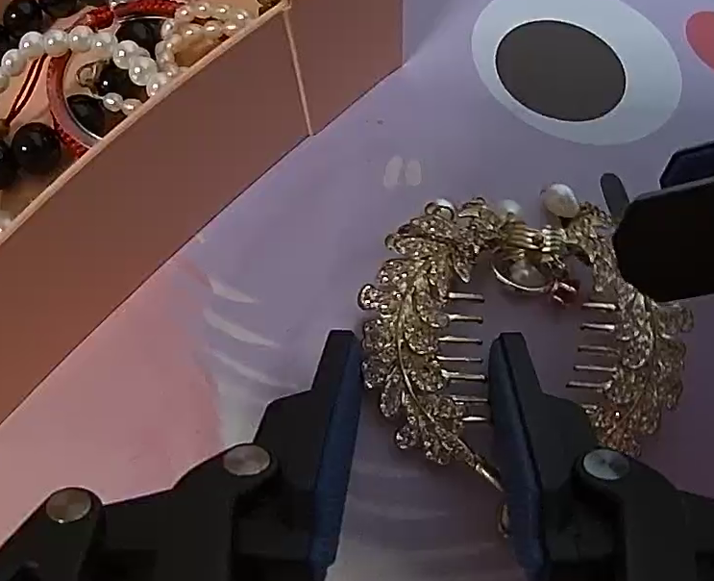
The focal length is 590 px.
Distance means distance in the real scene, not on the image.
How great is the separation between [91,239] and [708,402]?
5.75 inches

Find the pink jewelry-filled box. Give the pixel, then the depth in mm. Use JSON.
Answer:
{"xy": [112, 225], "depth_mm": 121}

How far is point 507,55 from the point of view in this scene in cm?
16.2

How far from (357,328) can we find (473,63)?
8.6cm

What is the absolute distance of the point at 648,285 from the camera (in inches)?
3.69

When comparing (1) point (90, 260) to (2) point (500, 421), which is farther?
(1) point (90, 260)

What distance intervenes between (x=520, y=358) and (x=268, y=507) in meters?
0.054

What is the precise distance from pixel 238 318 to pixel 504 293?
0.063 meters

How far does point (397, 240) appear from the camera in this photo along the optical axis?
141mm

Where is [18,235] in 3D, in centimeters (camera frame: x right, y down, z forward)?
(-6.6, -0.8, 10.1)

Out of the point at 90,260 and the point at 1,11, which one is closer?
the point at 90,260

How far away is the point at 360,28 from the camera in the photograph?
0.136 meters

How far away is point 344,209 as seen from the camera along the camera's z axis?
0.148 meters

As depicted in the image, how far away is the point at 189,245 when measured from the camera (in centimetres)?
14.8

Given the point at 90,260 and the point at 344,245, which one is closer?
the point at 90,260

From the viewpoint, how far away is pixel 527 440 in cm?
8.7

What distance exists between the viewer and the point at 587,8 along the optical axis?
0.551 ft

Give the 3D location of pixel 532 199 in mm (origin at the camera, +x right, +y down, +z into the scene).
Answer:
(45, -23, 145)
